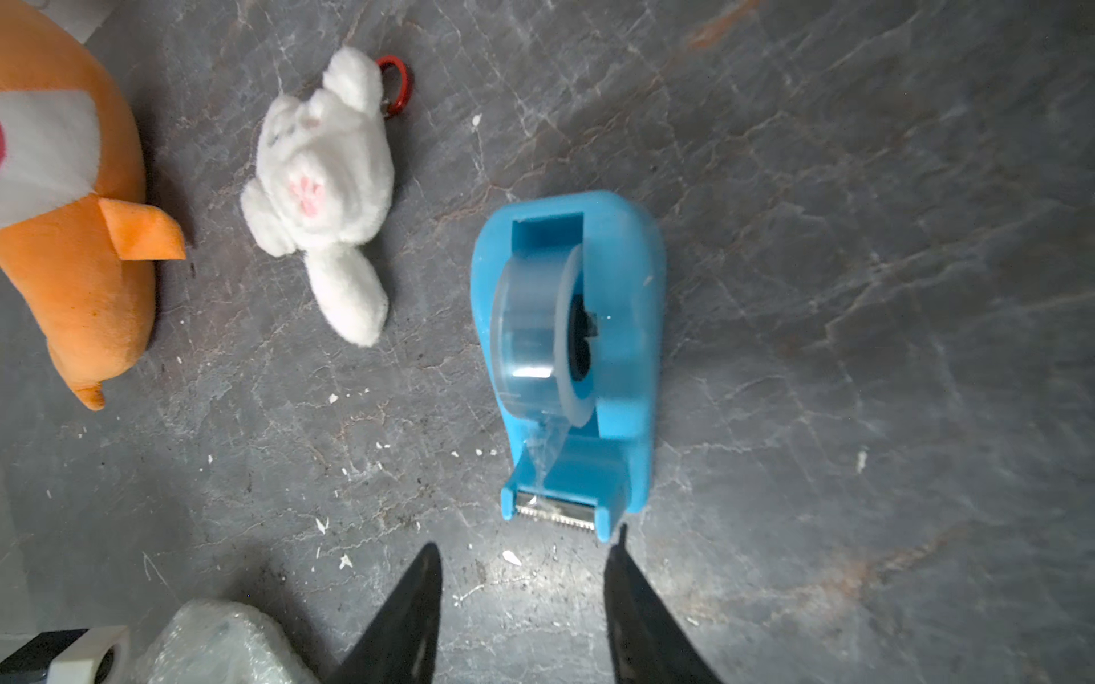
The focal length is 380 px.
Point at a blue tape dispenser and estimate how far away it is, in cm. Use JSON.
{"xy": [568, 260], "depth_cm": 10.2}
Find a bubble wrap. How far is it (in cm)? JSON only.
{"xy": [222, 642], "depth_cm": 22.8}
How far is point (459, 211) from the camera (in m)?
0.17
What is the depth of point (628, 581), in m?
0.08
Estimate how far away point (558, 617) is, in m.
0.17
